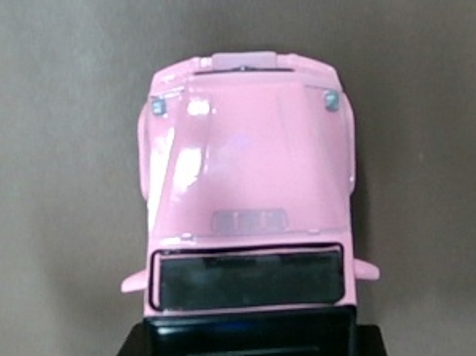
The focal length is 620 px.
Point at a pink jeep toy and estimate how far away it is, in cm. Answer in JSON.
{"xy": [248, 163], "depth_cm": 13.6}
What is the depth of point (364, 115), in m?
0.17
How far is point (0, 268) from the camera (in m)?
0.17
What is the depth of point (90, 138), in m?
0.17
